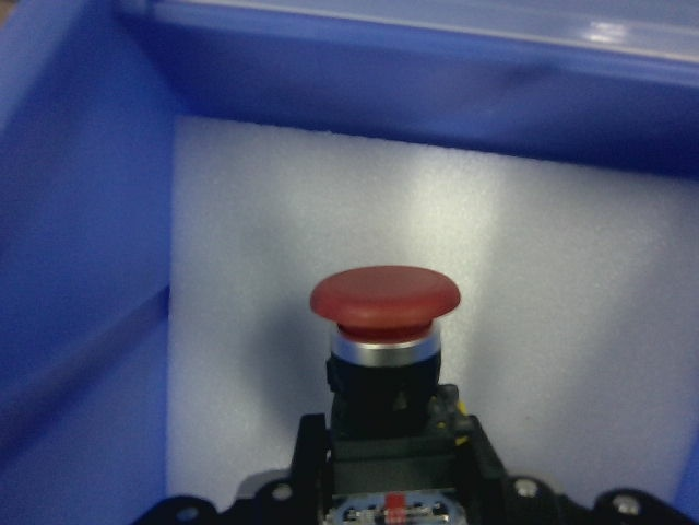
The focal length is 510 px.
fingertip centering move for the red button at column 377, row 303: 1 cm to the left, 5 cm up.
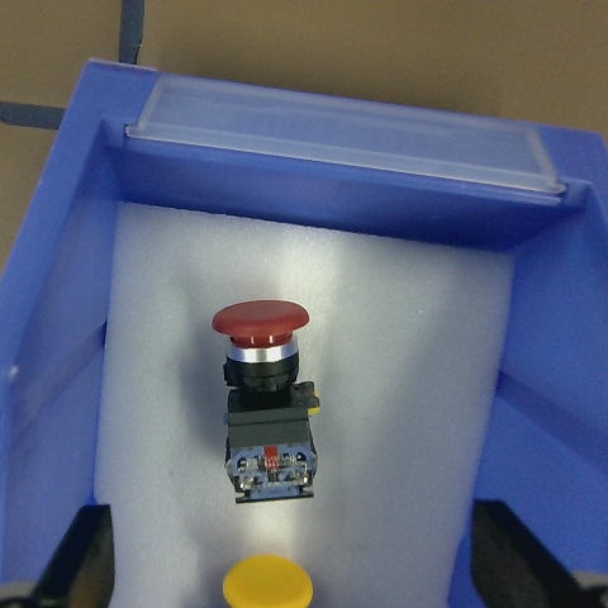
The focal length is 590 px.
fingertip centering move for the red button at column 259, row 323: 1 cm to the left, 4 cm up.
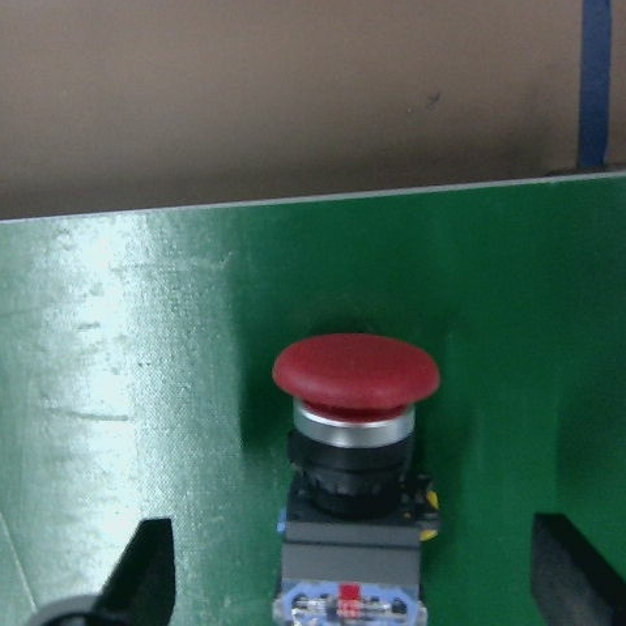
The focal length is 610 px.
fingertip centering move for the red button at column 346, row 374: 0 cm to the left, 4 cm up.
